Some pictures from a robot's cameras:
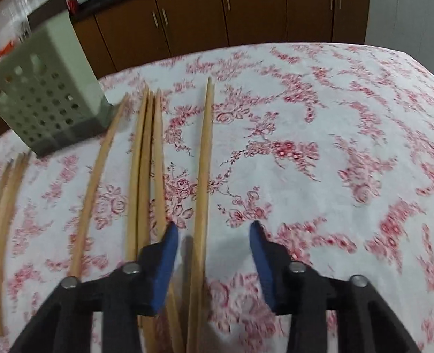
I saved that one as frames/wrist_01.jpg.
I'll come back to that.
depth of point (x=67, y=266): 131 mm
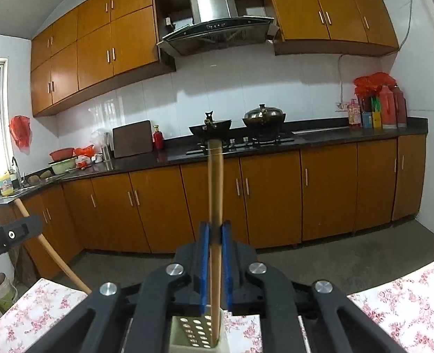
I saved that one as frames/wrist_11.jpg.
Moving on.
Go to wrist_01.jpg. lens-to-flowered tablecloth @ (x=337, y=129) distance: 175 mm
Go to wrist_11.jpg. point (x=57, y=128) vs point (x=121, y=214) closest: point (x=121, y=214)
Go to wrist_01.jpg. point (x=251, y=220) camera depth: 138 mm
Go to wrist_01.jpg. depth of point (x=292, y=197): 143 mm
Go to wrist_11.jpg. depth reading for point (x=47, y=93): 1530 mm
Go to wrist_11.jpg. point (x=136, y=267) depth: 1482 mm
